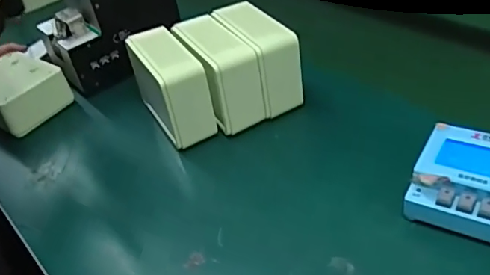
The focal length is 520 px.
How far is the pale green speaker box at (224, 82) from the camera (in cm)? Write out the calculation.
Endpoints: (200, 16), (255, 124)
Real span ~ 15.4 cm
Span in the image = sqrt((255 - 200)**2 + (124 - 16)**2) = 121 px
Depth = focal length * real span / span in the image = 520 * 15.4 / 121 = 66.2 cm
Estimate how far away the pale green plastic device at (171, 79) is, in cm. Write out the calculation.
Endpoints: (154, 28), (190, 146)
Real span ~ 15.5 cm
Span in the image = sqrt((190 - 154)**2 + (146 - 28)**2) = 123 px
Depth = focal length * real span / span in the image = 520 * 15.5 / 123 = 65.5 cm
